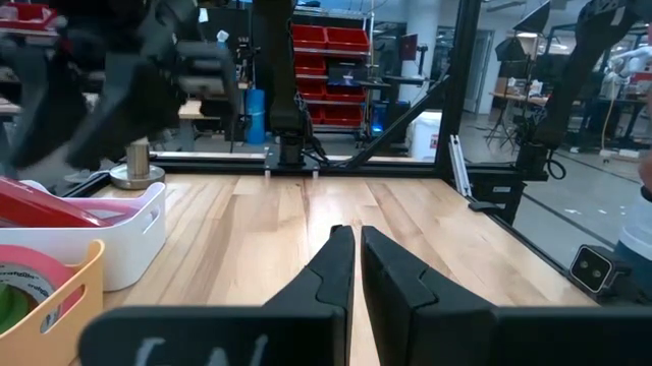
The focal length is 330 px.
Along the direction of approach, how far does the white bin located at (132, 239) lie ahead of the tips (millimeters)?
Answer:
220
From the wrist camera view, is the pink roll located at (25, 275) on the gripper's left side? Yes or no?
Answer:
yes
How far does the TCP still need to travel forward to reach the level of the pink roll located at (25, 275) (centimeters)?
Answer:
13.3
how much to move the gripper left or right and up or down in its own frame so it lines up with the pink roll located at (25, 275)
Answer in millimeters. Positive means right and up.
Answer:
-264, -108
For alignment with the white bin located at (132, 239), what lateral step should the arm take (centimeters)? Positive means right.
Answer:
-22.6
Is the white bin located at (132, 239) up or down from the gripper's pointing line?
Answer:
down
